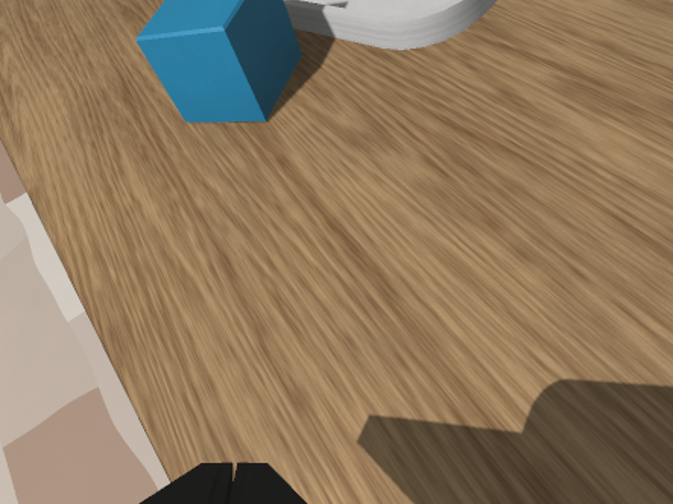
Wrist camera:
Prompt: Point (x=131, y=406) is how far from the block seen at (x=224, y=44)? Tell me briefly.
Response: 0.143 meters

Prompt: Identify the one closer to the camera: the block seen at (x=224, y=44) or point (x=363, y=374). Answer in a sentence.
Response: Point (x=363, y=374) is nearer the lens.

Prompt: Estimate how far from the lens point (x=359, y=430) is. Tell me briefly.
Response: Estimated at 0.144 meters.

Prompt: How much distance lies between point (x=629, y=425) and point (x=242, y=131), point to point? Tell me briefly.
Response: About 0.187 meters, straight-line.

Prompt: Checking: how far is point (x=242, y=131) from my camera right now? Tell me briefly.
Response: 0.243 meters.

